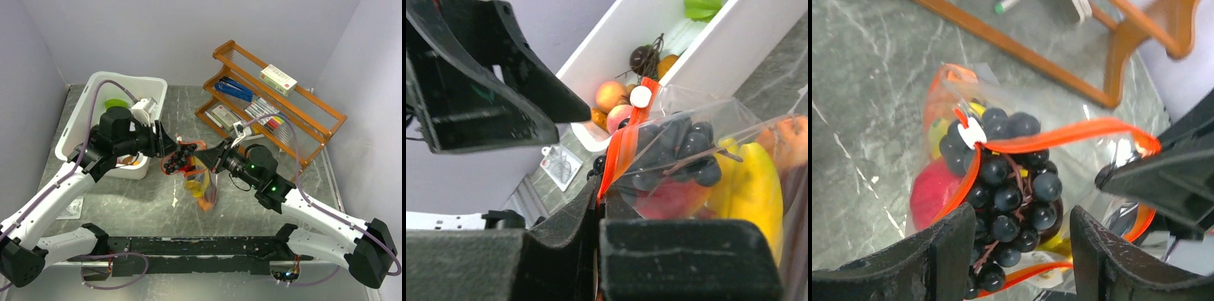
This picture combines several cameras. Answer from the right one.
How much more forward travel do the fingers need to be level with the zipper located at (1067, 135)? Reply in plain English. Around 4.4 cm forward.
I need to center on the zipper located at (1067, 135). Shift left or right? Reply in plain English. Right, I think.
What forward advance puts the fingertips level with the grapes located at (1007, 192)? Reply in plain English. Roughly 2.4 cm.
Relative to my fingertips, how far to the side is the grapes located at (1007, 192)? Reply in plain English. 1.0 cm left, more or less.
